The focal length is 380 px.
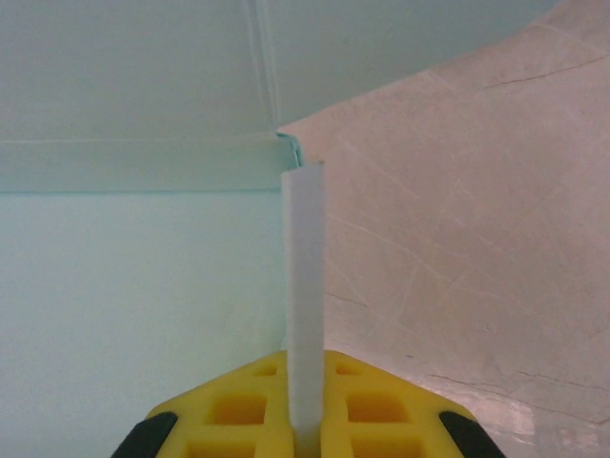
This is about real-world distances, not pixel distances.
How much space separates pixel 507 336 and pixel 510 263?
24mm

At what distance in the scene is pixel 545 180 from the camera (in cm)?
10.9

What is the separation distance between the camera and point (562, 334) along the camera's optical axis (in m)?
0.112

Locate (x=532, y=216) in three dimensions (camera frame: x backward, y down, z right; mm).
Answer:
(-112, -4, 70)

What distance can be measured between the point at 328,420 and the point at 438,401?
0.021 m

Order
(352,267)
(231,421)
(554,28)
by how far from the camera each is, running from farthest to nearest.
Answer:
(352,267)
(554,28)
(231,421)

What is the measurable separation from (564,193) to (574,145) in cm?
1.4

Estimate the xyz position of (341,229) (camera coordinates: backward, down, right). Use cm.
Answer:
(-14.2, 0.0, 1.6)

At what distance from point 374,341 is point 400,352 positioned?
0.034 feet

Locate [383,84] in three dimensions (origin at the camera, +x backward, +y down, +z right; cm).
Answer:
(-12.7, -5.0, 2.8)

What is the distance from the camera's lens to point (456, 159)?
4.72 inches

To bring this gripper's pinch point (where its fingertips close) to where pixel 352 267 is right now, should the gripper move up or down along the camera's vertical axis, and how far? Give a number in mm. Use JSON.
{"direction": "up", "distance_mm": 21}

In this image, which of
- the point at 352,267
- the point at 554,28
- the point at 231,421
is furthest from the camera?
the point at 352,267

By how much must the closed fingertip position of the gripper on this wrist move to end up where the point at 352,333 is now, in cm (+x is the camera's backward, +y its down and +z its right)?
(-5.2, 0.5, 1.8)

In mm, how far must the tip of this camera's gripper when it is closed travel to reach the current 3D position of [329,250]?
60

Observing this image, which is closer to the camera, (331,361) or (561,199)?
(331,361)

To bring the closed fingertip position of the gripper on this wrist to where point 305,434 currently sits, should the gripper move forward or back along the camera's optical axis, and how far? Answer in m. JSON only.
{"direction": "back", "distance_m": 0.033}

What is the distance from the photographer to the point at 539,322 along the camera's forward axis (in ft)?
0.376

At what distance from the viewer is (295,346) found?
59 millimetres

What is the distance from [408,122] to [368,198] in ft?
0.096

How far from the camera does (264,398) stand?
7.0 centimetres

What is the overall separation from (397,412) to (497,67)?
102 mm

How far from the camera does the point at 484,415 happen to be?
126 millimetres

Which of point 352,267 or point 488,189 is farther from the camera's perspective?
point 352,267

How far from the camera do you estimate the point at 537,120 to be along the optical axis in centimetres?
10.8

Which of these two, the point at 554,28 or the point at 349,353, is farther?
the point at 349,353

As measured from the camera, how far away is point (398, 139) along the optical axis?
0.418 feet
